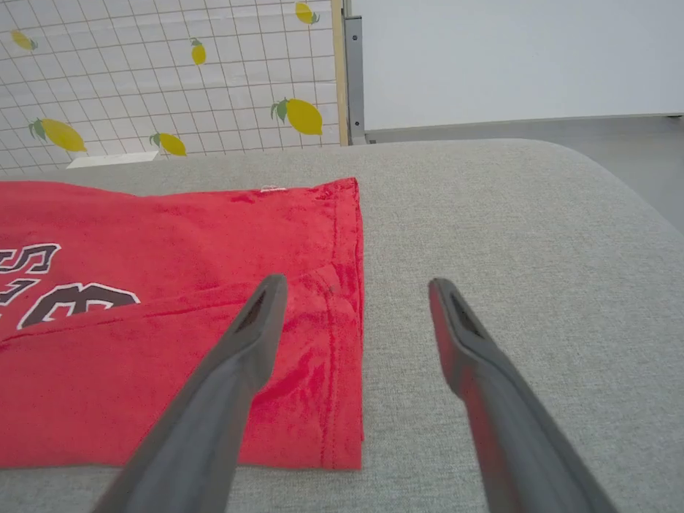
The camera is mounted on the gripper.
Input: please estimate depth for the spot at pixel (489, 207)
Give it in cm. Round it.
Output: Roughly 31 cm
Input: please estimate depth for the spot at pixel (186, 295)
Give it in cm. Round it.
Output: Roughly 23 cm
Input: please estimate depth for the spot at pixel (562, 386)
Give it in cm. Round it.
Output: Roughly 19 cm
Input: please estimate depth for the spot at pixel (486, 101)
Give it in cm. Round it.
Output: Roughly 100 cm
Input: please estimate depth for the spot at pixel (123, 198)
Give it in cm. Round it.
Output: Roughly 31 cm
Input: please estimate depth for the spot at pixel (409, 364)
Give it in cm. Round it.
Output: Roughly 20 cm
